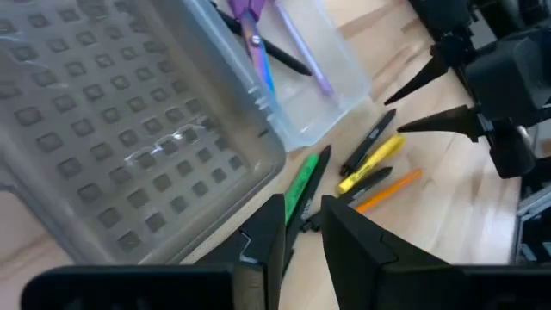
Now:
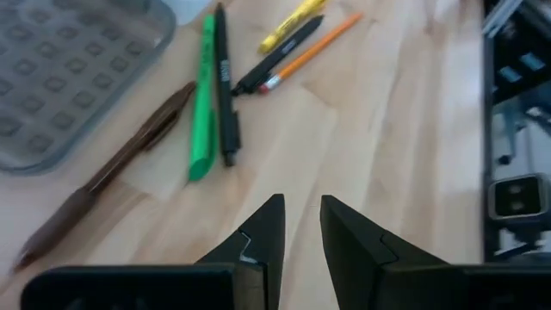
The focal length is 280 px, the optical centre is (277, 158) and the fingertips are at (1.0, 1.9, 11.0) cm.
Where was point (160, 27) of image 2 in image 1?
[271, 155]
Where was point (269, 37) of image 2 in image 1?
[346, 180]
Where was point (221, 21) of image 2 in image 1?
[324, 159]
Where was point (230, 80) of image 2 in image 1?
[304, 218]
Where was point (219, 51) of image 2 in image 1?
[309, 189]
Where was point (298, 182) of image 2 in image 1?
out of view
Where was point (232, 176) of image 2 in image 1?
out of view
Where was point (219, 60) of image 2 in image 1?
[305, 198]
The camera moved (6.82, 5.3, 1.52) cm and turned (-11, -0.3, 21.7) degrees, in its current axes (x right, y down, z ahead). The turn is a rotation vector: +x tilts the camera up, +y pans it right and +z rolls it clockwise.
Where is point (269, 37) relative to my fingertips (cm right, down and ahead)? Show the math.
In image 1: (346, 180)
Lens distortion: small
With the camera's turn undone = (346, 180) rotated by (11, 0.3, -21.7) degrees = (341, 99)
Parallax in x = 341 - 269 = 72 px
Pixels from centre = 341 - 277 = 64 px
Depth = (focal length * move right - pixels from centre * move ahead) / parallax = (280 * 6.82 - 64 * 1.52) / 72 = (1909.6 - 97.28) / 72 = 1812.32 / 72 = 25.2 cm
Right of the camera = (x - centre x) * depth / focal length = (269 - 277) * 25.2 / 280 = -0.7 cm
Down from the camera = (y - centre y) * depth / focal length = (37 - 158) * 25.2 / 280 = -10.9 cm
Offset = (right, down, depth) - fingertips = (-0.7, -10.9, 25.2) - (1.0, 1.9, 11.0) = (-1.7, -12.8, 14.2) cm
Between the fingers? no
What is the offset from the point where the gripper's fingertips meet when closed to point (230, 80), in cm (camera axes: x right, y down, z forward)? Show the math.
In image 1: (304, 218)
Lens distortion: small
With the camera's turn undone = (304, 218) rotated by (11, 0.3, -21.7) degrees = (315, 150)
Parallax in x = 315 - 230 = 85 px
Pixels from centre = 315 - 277 = 38 px
Depth = (focal length * move right - pixels from centre * move ahead) / parallax = (280 * 6.82 - 38 * 1.52) / 85 = (1909.6 - 57.76) / 85 = 1851.84 / 85 = 21.8 cm
Right of the camera = (x - centre x) * depth / focal length = (230 - 277) * 21.8 / 280 = -3.7 cm
Down from the camera = (y - centre y) * depth / focal length = (80 - 158) * 21.8 / 280 = -6.1 cm
Offset = (right, down, depth) - fingertips = (-3.7, -6.1, 21.8) - (1.0, 1.9, 11.0) = (-4.7, -8.0, 10.8) cm
Between the fingers? no
